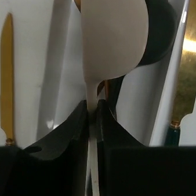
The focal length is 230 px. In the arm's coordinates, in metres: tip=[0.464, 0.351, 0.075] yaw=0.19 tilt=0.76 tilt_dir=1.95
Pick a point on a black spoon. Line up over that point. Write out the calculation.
Black spoon: pixel (162, 28)
Going straight down, the gripper lands at: (100, 96)
Offset right in the image ≈ 0.042 m
Offset up in the image ≈ 0.048 m
Image right, in the arm's axes = (cos(yaw), sin(yaw)) = (cos(0.19), sin(0.19)) = (0.982, 0.189)
Image up, in the arm's axes = (-sin(yaw), cos(yaw)) = (-0.189, 0.982)
Move = offset right × image right + offset up × image up = 0.042 × (0.982, 0.189) + 0.048 × (-0.189, 0.982) = (0.032, 0.055) m
Target = tip + move = (0.464, 0.351) + (0.032, 0.055) = (0.496, 0.406) m
Distance to move = √(0.032² + 0.055²) = 0.064 m
Lined up already (within 0.02 m)? 0.064 ≥ 0.02, so no
